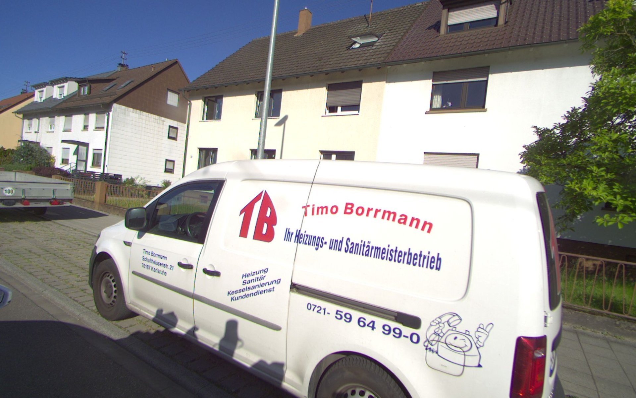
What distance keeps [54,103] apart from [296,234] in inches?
1461

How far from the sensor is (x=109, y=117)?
920 inches

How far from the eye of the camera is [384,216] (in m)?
1.95

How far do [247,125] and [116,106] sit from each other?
1361 cm

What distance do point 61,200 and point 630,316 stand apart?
1174 cm

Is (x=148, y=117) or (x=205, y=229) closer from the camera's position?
(x=205, y=229)

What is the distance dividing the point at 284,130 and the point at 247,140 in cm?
226

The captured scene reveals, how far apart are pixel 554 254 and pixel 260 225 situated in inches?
68.6

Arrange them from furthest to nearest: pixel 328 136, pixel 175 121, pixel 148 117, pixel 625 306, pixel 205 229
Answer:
pixel 175 121 → pixel 148 117 → pixel 328 136 → pixel 625 306 → pixel 205 229

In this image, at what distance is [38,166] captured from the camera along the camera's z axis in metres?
22.1

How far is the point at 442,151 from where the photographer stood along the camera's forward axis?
36.3 ft

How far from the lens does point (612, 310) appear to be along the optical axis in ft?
15.2

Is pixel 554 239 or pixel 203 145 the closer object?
pixel 554 239

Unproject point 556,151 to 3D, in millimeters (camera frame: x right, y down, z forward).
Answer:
(4807, -1094, 6618)

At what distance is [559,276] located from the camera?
1.55m

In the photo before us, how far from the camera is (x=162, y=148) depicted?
26558mm

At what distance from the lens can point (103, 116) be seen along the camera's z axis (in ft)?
79.1

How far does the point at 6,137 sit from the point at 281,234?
54.8 meters

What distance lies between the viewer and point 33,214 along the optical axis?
31.0ft

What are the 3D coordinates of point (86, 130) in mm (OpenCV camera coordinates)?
(-18250, -5871, 25646)

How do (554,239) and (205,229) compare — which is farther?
(205,229)

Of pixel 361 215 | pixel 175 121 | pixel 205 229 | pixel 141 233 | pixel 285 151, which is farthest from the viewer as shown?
pixel 175 121

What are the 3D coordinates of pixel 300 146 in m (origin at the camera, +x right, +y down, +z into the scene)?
(-0.81, -2.58, 14.17)
